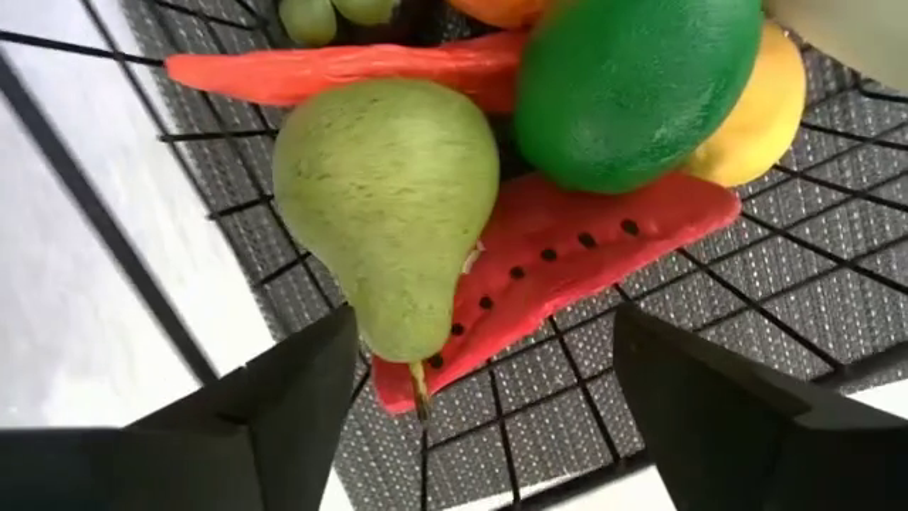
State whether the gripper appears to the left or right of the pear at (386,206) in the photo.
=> right
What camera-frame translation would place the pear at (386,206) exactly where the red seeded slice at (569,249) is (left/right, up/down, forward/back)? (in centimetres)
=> right by 5.9 centimetres / down by 1.2 centimetres / forward by 3.3 centimetres
